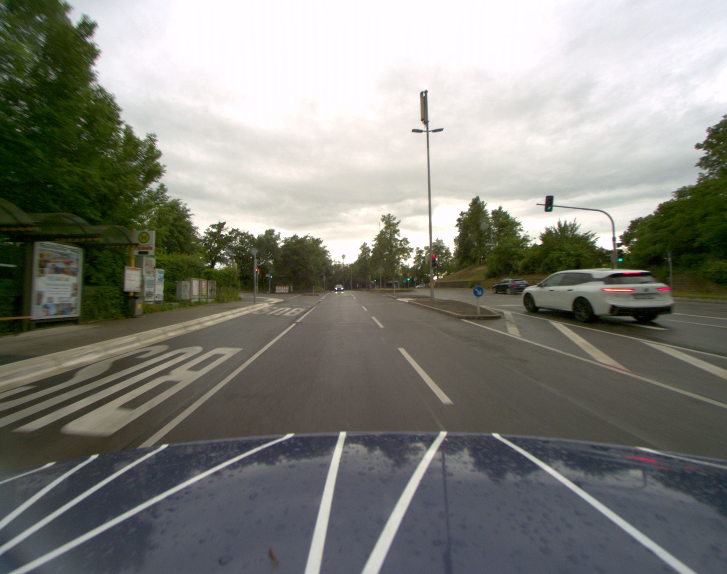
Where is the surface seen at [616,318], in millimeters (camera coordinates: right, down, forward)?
(7168, 892, 9030)

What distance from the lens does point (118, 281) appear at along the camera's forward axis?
1047cm

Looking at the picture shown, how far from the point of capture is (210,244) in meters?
43.4

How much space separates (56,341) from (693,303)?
2479cm

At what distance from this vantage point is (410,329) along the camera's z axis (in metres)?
10.1

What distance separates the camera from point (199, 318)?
11169 millimetres

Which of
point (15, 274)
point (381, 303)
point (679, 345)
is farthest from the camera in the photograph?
point (381, 303)

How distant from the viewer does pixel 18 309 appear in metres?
6.77

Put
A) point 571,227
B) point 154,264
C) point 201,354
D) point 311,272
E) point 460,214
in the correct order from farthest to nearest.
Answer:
1. point 460,214
2. point 311,272
3. point 571,227
4. point 154,264
5. point 201,354

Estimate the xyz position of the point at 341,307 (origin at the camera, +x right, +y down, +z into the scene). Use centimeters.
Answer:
(-152, 130, 1910)

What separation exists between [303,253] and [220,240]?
13.1 meters

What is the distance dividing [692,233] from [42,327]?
109 ft

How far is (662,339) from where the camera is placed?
26.1 ft

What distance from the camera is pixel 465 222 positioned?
6437 centimetres

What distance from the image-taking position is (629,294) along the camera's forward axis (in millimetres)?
8815

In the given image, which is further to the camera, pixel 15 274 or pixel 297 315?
pixel 297 315

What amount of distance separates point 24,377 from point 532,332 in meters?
11.2

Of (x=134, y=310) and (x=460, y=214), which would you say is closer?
(x=134, y=310)

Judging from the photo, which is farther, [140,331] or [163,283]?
[163,283]

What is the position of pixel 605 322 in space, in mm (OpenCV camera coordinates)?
(7999, 1183, 10506)

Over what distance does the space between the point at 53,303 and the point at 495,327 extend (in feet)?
43.4

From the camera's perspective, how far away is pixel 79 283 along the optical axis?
8144mm

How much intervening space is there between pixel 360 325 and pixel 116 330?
773 centimetres
